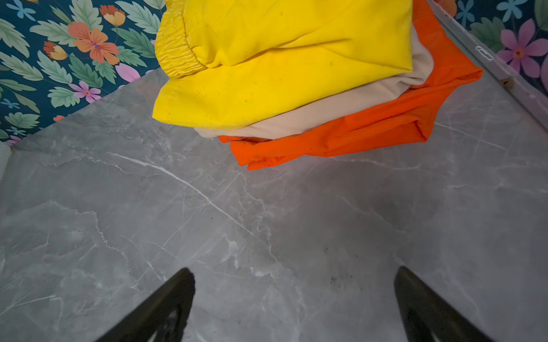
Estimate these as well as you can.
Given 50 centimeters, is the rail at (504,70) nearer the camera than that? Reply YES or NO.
YES

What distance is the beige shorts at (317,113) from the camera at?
19.6 centimeters

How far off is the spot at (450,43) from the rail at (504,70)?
10.7 centimeters

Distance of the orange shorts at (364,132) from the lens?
19.0 centimeters

